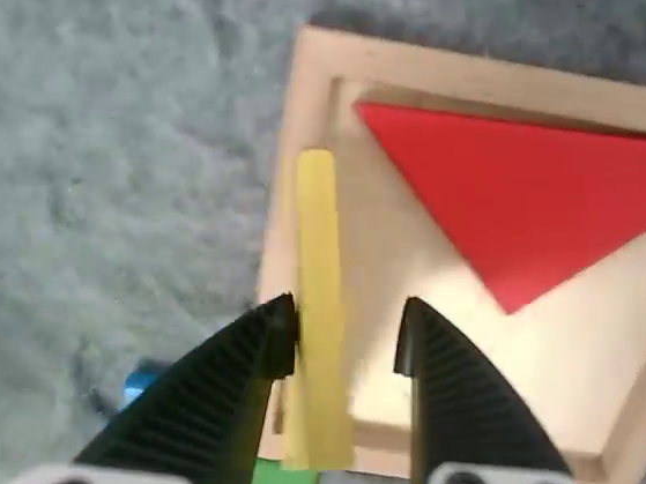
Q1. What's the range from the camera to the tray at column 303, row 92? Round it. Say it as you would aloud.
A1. twelve centimetres

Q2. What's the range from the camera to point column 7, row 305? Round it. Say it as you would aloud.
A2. sixteen centimetres

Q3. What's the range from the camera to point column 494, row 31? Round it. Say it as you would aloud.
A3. twelve centimetres

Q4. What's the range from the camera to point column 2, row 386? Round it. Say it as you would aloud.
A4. seventeen centimetres

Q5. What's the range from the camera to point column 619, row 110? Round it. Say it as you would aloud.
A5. eleven centimetres

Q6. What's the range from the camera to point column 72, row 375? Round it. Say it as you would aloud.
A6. seventeen centimetres

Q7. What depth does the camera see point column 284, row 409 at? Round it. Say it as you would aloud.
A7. fifteen centimetres

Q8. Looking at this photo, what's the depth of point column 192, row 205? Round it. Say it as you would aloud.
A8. fourteen centimetres

